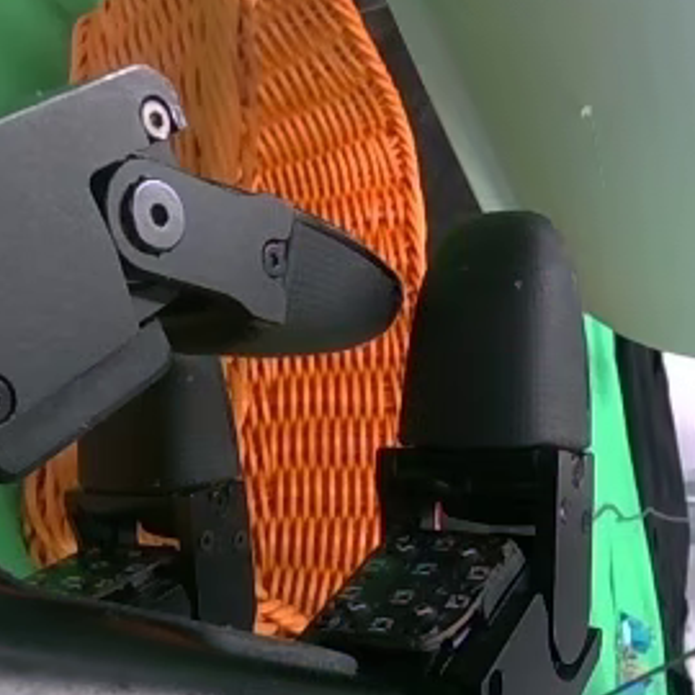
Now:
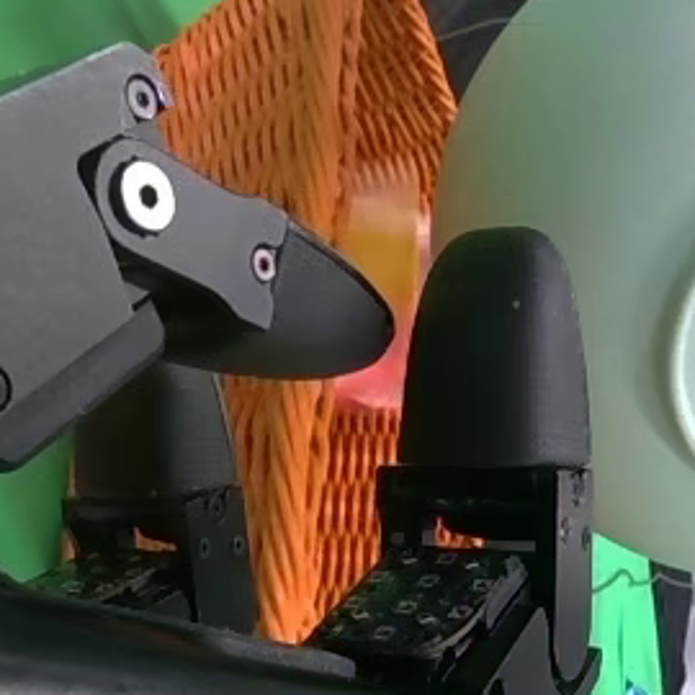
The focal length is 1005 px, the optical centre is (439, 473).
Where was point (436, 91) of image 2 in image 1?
[354, 39]
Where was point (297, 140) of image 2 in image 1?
[204, 89]
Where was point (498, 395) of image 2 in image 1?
moved
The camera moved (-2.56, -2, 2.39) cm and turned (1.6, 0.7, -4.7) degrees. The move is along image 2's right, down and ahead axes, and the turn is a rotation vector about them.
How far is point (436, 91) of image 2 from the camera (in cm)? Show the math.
Match in image 1: (354, 39)
Lens distortion: small
With the camera's turn undone = (354, 39) rotated by (-1.6, -0.7, 4.7) degrees = (377, 66)
Parallax in x = 377 − 436 = -59 px
Pixels from centre = 377 − 439 = -62 px
Depth = (focal length × move right − pixels from centre × move ahead) / parallax = (1005 × (-2.56) − (-62) × 2.39) / (-59) = (-2572.8 − (-148.18)) / (-59) = -2424.62 / (-59) = 41.1 cm
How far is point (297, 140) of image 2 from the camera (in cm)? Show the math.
Match in image 1: (204, 89)
Lens distortion: small
With the camera's turn undone = (204, 89) rotated by (-1.6, -0.7, 4.7) degrees = (224, 102)
Parallax in x = 224 − 297 = -73 px
Pixels from centre = 224 − 439 = -215 px
Depth = (focal length × move right − pixels from centre × move ahead) / parallax = (1005 × (-2.56) − (-215) × 2.39) / (-73) = (-2572.8 − (-513.85)) / (-73) = -2058.95 / (-73) = 28.2 cm
